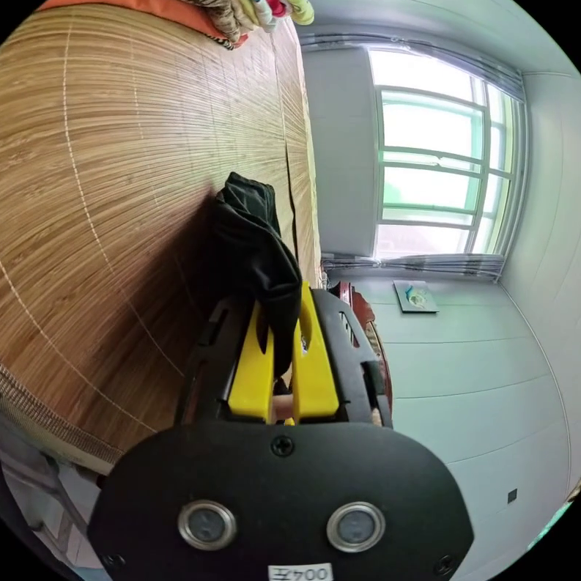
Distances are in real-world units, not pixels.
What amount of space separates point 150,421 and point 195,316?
0.594 ft

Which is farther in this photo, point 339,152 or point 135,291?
point 339,152

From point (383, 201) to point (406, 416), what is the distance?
3.214 metres

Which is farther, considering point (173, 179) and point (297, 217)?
point (297, 217)

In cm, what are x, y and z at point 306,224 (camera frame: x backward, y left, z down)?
(-147.7, -12.1, -48.5)

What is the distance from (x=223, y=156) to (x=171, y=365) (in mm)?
405

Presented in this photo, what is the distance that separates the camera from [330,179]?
3006 millimetres

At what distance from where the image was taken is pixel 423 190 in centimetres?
300.9

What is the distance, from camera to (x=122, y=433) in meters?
0.154

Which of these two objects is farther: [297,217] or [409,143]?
[409,143]

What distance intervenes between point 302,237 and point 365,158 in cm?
248.2

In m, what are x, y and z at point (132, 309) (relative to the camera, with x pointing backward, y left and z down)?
(-0.198, 0.185, 0.023)

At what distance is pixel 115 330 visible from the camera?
173 mm

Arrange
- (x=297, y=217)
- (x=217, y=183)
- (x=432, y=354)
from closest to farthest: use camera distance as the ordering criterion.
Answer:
(x=217, y=183), (x=297, y=217), (x=432, y=354)

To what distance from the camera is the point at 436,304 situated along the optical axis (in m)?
3.196

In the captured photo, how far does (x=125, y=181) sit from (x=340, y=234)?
3.666 m

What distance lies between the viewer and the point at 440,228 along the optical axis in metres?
3.362

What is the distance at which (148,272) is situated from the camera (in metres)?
0.222

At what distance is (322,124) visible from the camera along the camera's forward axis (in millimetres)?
2484

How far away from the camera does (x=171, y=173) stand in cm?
23.6

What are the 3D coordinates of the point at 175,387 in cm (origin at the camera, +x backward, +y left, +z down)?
(-26.3, 17.2, 14.8)

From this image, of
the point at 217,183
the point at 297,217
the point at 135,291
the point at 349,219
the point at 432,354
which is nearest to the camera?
the point at 135,291

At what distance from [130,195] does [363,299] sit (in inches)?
133.34
